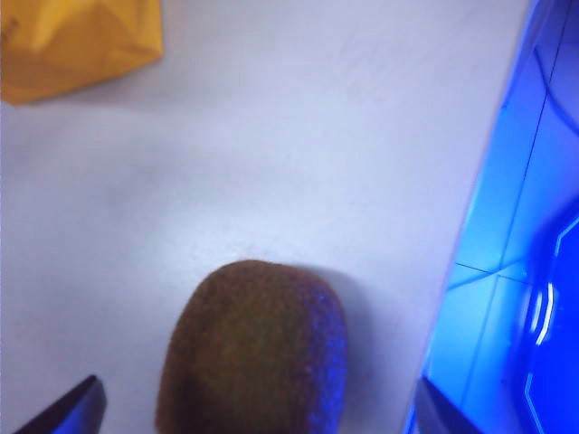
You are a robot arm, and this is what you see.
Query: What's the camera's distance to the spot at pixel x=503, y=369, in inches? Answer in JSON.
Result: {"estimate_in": 28.9}
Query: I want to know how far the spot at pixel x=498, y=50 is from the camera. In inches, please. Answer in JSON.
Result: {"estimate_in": 6.2}
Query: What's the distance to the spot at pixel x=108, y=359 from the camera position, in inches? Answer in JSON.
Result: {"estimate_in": 7.1}
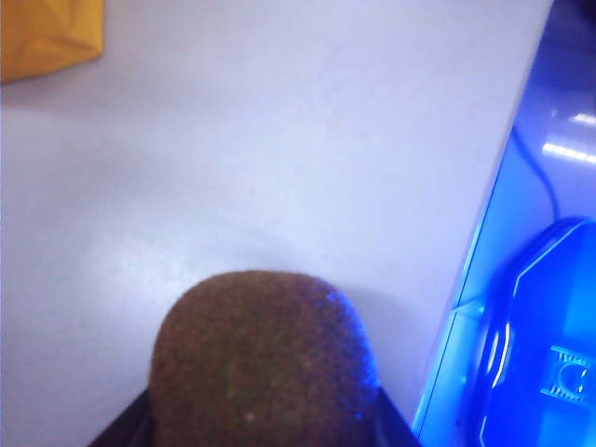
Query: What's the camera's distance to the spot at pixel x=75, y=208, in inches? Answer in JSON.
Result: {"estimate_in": 6.2}
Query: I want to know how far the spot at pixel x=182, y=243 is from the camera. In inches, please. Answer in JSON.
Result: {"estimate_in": 5.9}
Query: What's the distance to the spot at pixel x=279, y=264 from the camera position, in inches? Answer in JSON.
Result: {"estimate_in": 5.6}
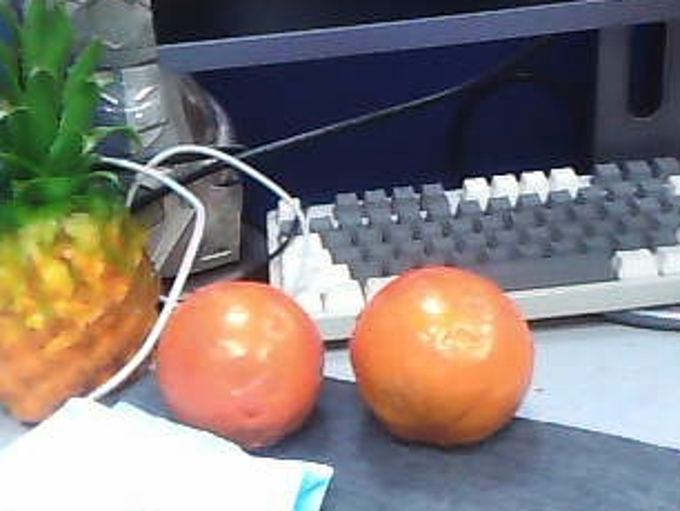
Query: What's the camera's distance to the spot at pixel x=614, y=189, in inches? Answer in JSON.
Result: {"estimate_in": 25.5}
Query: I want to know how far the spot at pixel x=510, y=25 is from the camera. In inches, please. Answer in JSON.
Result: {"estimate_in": 21.8}
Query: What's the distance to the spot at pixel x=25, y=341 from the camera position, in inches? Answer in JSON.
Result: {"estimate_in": 19.6}
